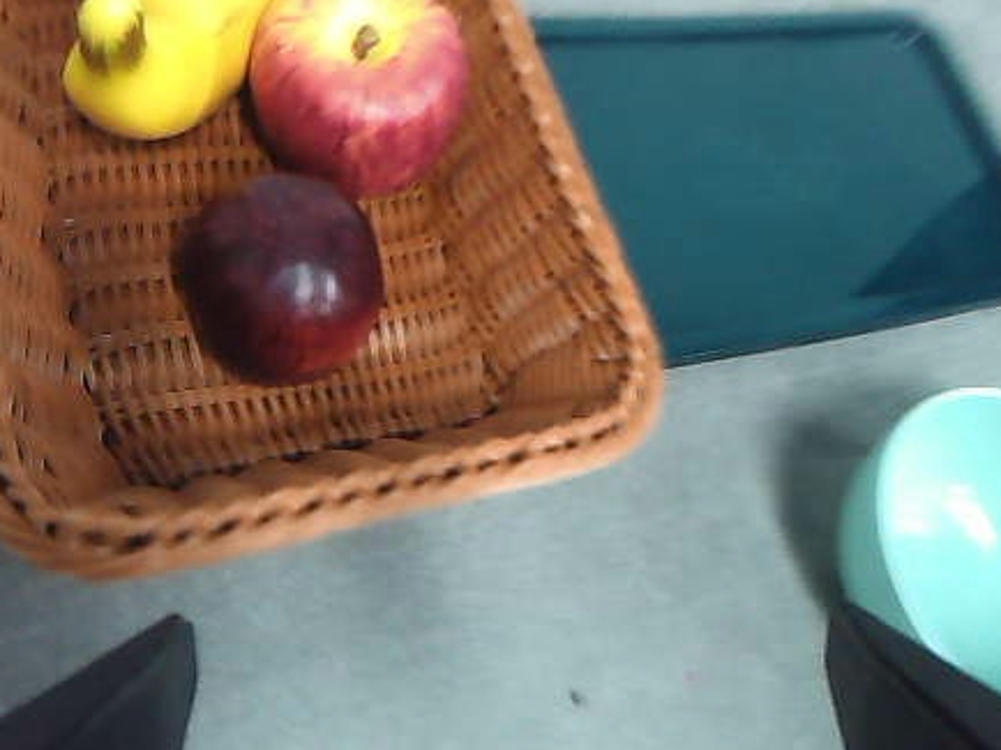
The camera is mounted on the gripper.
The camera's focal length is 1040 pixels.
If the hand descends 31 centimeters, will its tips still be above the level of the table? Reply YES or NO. NO
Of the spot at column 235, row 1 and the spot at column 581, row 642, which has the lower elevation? the spot at column 581, row 642
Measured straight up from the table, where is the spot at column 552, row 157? 6.2 centimeters
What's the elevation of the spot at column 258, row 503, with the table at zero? 6.5 centimeters
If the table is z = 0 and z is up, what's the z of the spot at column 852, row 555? 2.2 centimeters
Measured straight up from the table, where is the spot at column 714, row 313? 0.0 centimeters
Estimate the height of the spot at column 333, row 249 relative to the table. 7.1 centimeters
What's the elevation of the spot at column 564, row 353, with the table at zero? 4.1 centimeters
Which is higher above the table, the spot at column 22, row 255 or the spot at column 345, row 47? the spot at column 345, row 47
